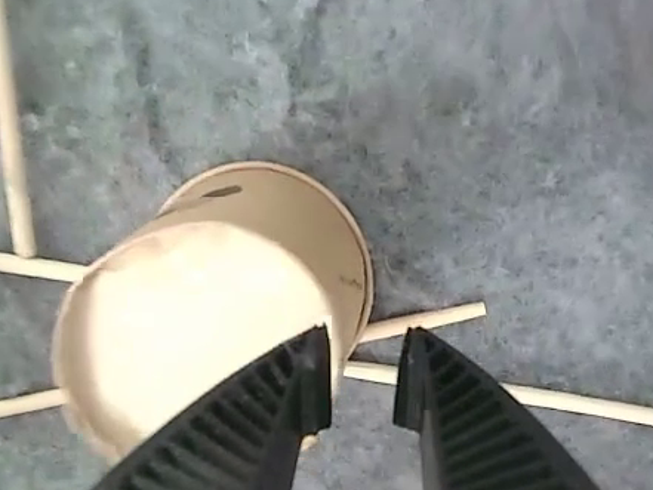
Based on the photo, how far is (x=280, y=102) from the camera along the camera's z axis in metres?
0.203

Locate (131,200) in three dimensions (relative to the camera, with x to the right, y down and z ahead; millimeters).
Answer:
(-61, -14, 214)

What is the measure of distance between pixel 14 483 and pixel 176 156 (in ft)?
0.439

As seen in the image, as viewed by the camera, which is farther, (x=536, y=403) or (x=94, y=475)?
(x=94, y=475)

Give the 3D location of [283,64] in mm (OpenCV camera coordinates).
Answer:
(-13, -53, 199)

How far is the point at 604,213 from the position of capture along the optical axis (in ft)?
0.671

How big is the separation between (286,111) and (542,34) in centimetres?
7.9

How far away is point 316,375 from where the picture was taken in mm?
117

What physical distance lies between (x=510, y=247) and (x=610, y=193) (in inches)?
1.39

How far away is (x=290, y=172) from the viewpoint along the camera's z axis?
0.208 metres

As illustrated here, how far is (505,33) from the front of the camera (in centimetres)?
19.2

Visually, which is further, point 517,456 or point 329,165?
point 329,165

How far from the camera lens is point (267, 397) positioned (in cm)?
11.0

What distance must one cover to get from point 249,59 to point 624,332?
147 millimetres

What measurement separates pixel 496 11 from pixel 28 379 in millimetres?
192

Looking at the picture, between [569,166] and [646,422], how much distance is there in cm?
9.1

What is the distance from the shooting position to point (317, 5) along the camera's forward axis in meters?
0.194

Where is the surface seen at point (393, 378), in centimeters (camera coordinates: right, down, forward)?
(2.2, 4.4, 22.0)

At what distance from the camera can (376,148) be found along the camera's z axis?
20.4 centimetres

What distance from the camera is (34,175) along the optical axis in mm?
215

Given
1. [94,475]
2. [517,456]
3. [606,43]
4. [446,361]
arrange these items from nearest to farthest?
[517,456]
[446,361]
[606,43]
[94,475]

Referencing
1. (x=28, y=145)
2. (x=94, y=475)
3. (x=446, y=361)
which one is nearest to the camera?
(x=446, y=361)

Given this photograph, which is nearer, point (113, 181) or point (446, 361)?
point (446, 361)
